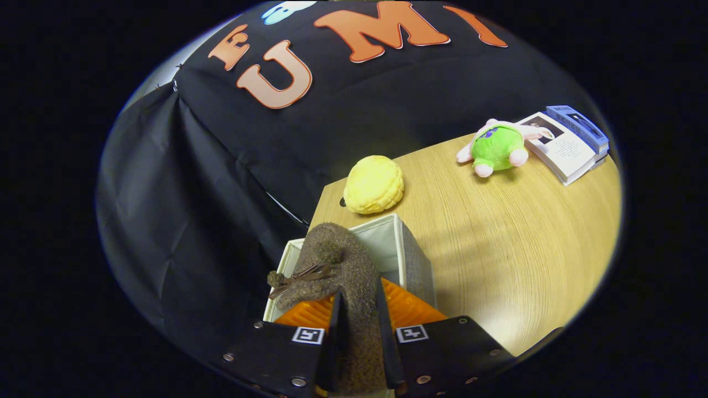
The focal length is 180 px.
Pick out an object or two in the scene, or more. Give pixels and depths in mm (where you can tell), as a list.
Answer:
- open grey fabric storage box (412, 254)
- fuzzy brown slipper-like shoe (345, 265): 142 mm

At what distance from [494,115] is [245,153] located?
1036mm

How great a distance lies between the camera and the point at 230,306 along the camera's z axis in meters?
0.48

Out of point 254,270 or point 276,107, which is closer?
point 276,107

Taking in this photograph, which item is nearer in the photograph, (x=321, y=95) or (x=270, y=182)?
(x=321, y=95)

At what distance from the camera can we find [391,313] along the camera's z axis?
8.7 cm

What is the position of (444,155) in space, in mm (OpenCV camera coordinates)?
(245, -168, 461)

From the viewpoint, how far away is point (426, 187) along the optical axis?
16.93 inches

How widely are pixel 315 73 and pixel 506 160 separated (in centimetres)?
61.4

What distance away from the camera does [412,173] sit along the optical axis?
0.49 meters

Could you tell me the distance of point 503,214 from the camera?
27.1 centimetres

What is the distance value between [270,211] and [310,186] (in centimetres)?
23.8

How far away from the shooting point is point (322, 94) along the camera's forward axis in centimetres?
49.5

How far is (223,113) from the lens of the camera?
52.4 cm

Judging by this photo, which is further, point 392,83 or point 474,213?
point 392,83

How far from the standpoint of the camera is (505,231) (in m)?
0.25

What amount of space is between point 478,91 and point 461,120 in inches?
5.89

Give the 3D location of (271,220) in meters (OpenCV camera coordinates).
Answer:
(-0.414, 0.079, 0.786)
